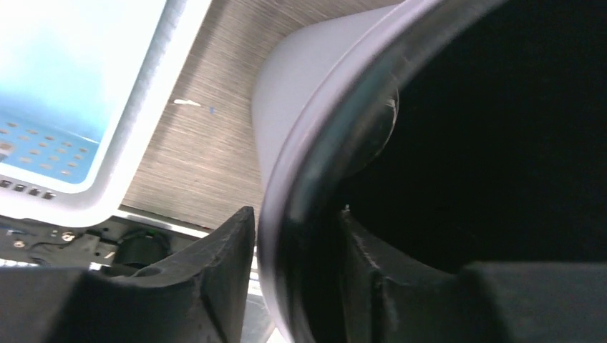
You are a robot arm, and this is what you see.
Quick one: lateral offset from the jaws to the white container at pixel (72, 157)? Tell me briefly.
8.4 inches left.
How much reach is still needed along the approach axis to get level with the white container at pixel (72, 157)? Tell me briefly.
Around 4.7 inches to go.
